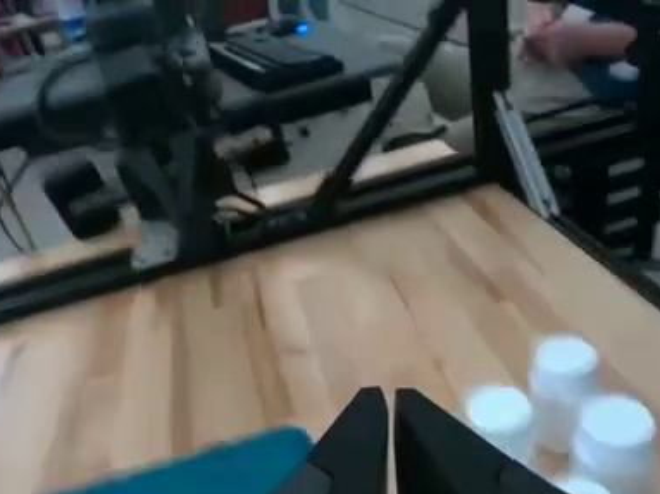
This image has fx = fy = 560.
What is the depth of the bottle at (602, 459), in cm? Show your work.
Real size ~ 4.4 cm
Opposite edges: (572, 459), (653, 459)
Size in pixels = 653 - 572 = 81 px
Depth = focal length * real size / size in pixels = 560 * 4.4 / 81 = 30.4 cm
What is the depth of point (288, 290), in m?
0.692
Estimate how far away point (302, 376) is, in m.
0.548
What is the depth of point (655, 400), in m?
0.432
